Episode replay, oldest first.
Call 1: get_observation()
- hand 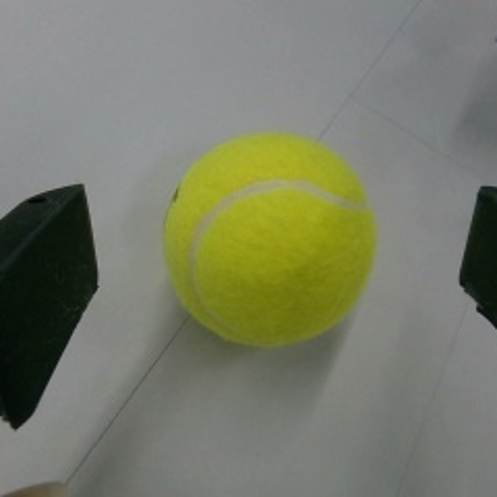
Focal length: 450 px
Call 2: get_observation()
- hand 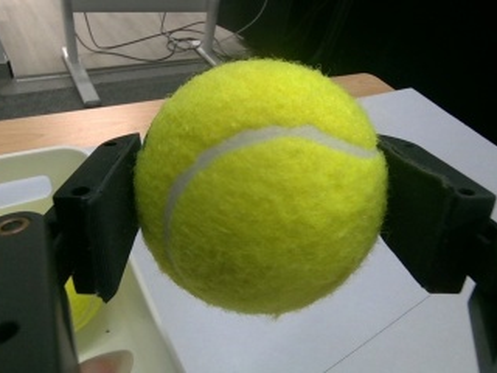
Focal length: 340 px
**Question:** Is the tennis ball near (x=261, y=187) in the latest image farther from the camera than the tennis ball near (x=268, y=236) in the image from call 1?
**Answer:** no

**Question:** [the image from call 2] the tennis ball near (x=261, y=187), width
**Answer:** 6.7 centimetres

